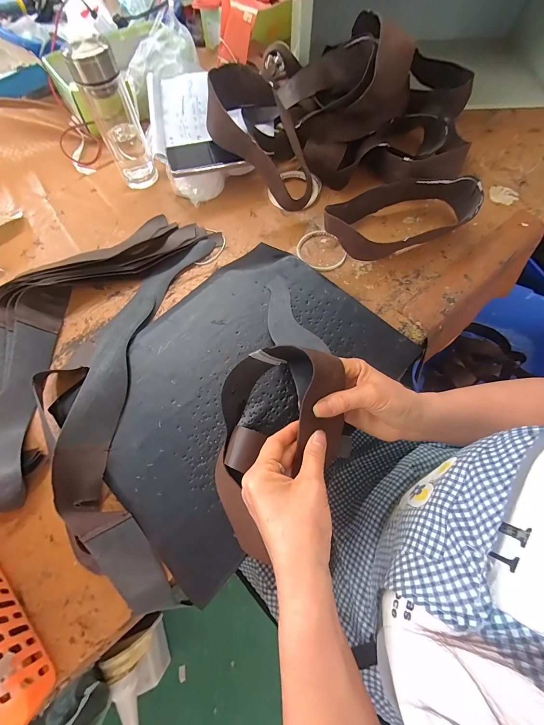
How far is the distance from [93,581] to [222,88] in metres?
0.767

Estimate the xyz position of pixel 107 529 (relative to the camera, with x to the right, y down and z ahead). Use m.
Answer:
(-0.174, 0.176, 0.316)

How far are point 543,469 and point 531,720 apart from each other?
14.6cm

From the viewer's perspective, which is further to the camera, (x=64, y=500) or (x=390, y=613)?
(x=64, y=500)

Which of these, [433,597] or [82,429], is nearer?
[433,597]

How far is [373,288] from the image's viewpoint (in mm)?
483

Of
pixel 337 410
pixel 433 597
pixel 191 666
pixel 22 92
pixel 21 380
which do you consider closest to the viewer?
pixel 433 597

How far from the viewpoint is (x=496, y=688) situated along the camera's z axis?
0.161 m

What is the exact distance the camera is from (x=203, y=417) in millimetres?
386

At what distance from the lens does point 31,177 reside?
637 mm

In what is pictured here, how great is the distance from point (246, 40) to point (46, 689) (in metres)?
1.177

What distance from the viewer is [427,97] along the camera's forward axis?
610 millimetres

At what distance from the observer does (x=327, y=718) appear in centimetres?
20.0

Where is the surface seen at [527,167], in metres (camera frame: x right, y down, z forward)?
(0.504, -0.384, 0.589)

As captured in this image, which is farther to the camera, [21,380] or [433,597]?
[21,380]

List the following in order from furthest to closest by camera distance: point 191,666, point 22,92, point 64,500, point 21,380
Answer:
1. point 191,666
2. point 22,92
3. point 21,380
4. point 64,500

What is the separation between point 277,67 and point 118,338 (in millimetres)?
754

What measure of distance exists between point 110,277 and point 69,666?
1.591ft

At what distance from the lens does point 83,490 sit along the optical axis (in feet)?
1.139

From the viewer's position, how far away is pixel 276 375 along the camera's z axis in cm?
40.5

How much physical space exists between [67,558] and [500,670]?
0.405 m

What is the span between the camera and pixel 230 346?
16.77 inches

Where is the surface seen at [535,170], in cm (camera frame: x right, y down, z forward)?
(52.0, -37.9, 58.9)
